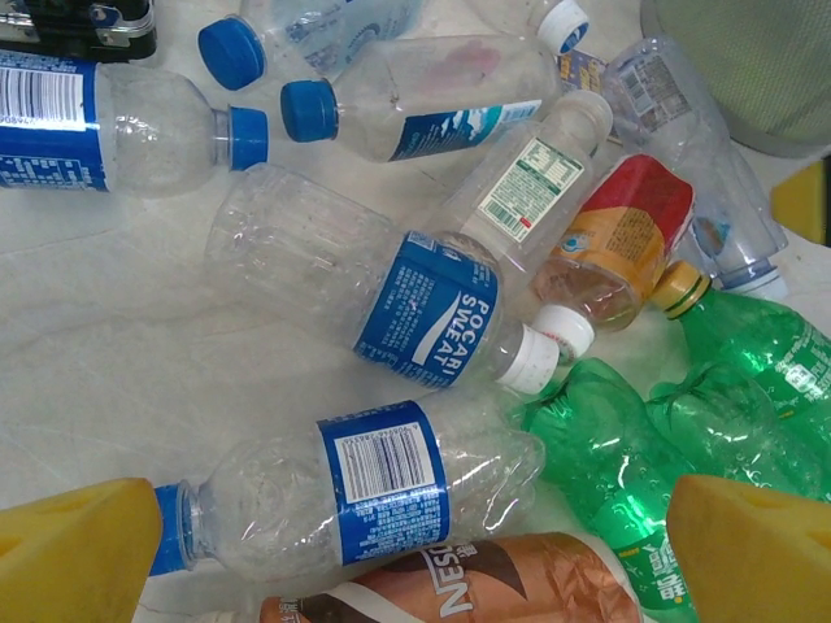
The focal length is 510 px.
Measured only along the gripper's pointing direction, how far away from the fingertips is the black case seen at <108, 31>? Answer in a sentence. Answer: I'd say 21.3cm.
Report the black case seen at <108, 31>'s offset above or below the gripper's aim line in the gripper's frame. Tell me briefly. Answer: 8.8cm up in the wrist view.
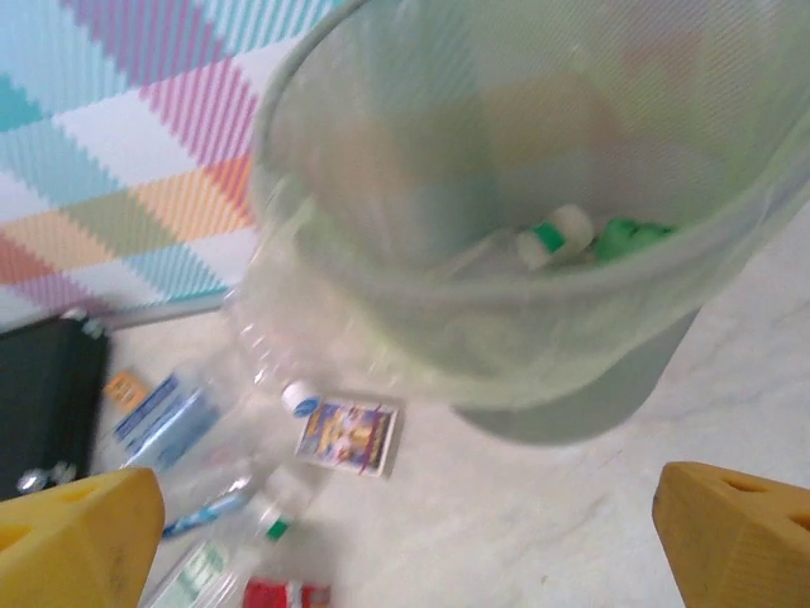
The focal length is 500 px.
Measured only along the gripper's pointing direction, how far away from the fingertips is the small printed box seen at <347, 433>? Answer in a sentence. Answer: I'd say 28.4cm.
